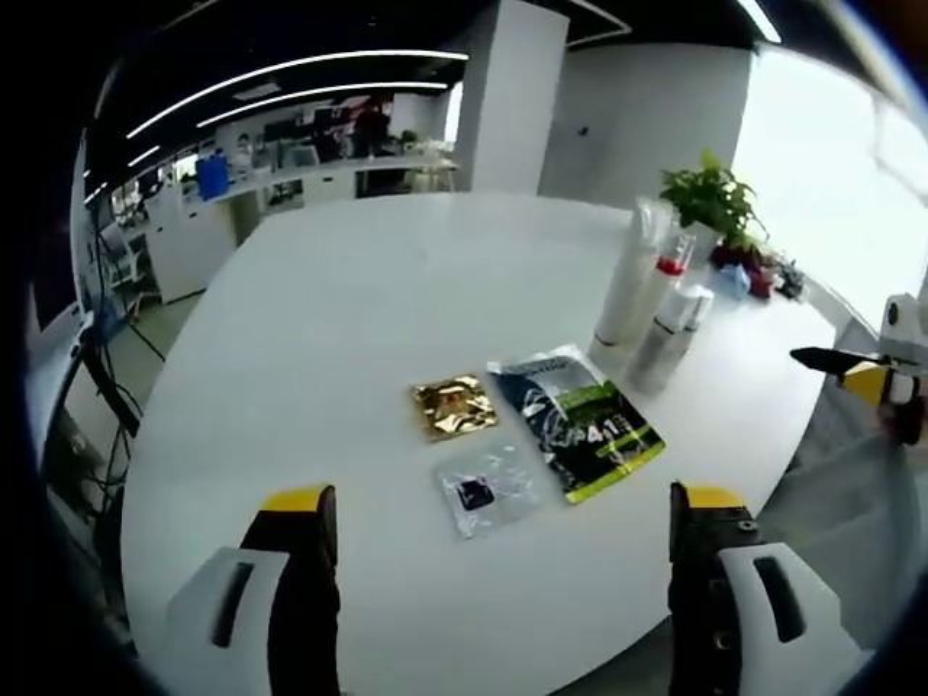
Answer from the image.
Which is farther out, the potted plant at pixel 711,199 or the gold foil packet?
Depth comparison of the potted plant at pixel 711,199 and the gold foil packet: the farther is the potted plant.
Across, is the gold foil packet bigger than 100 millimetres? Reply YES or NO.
NO
